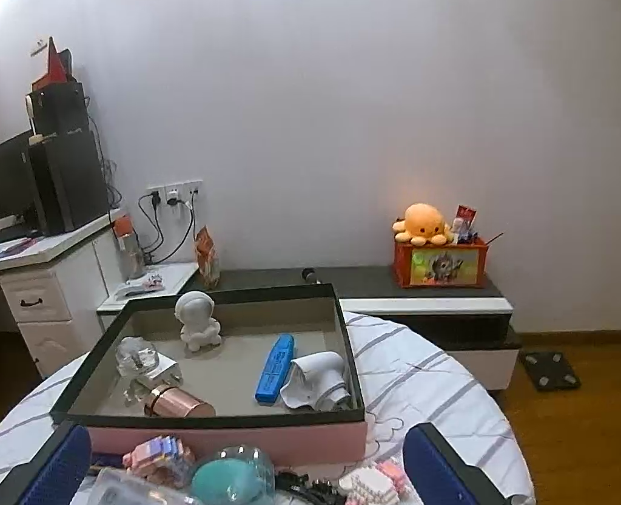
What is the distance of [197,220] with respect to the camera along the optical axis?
1.48 meters

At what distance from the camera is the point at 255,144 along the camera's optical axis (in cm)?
137.7

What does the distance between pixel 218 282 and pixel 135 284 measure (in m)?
0.33

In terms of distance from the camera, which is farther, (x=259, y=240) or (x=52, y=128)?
(x=259, y=240)

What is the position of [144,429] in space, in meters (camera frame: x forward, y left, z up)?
(0.257, 0.133, -0.142)

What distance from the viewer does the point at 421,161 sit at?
1367 mm

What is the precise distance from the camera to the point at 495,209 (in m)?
1.40

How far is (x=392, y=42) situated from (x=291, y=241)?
892mm

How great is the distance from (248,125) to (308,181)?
31.0 cm

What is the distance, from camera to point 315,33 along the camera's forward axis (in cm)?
122.5

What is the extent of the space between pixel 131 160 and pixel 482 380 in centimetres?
161.4

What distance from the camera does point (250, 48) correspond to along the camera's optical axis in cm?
125.3

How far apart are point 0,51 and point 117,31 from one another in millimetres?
742

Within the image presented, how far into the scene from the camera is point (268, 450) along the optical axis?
26.6 cm

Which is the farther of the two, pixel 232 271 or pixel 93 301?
pixel 232 271

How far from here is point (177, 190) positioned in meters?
1.44

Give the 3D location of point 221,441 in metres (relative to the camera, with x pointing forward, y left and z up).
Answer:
(0.259, 0.067, -0.146)

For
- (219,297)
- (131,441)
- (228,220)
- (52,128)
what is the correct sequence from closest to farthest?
(131,441)
(219,297)
(52,128)
(228,220)

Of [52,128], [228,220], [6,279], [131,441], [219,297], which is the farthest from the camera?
[228,220]

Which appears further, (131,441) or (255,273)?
(255,273)

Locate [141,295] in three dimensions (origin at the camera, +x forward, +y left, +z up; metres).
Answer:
(1.277, 0.621, -0.146)

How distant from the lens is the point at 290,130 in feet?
4.45

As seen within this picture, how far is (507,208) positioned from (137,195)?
1.54 metres
